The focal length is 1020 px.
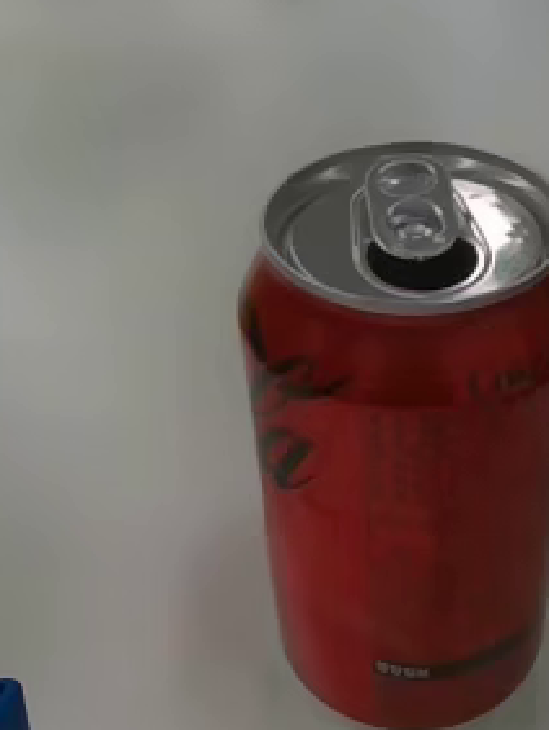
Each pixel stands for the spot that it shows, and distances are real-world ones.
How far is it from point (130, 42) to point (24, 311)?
0.811 ft

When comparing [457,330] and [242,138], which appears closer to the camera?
[457,330]

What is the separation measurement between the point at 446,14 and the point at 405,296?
0.46 m

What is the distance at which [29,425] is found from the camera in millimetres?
335

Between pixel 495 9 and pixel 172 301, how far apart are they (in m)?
0.31

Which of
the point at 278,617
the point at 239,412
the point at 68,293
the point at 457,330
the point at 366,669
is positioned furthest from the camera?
the point at 68,293

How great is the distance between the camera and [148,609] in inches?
10.69

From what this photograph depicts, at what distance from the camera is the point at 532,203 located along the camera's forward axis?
0.18m

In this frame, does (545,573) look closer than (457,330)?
No

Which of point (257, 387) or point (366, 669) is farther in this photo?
point (366, 669)

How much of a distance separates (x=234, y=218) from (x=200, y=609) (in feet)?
0.65

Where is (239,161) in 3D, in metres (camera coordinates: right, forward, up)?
(-0.014, 0.461, 0.090)

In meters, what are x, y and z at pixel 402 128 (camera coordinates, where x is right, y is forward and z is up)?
(0.060, 0.474, 0.110)

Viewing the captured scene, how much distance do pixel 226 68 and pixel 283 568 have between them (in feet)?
1.25

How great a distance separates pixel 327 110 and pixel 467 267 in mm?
341

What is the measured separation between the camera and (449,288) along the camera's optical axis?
0.17 metres

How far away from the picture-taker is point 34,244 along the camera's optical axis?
0.42 metres

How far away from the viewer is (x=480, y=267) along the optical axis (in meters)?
0.17

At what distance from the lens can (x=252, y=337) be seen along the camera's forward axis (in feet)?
0.59

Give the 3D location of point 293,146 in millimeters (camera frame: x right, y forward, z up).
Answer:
(10, 469, 99)

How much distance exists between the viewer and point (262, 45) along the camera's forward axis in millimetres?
562

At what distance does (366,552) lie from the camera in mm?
191

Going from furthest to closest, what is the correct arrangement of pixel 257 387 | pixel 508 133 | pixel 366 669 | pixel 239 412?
1. pixel 508 133
2. pixel 239 412
3. pixel 366 669
4. pixel 257 387
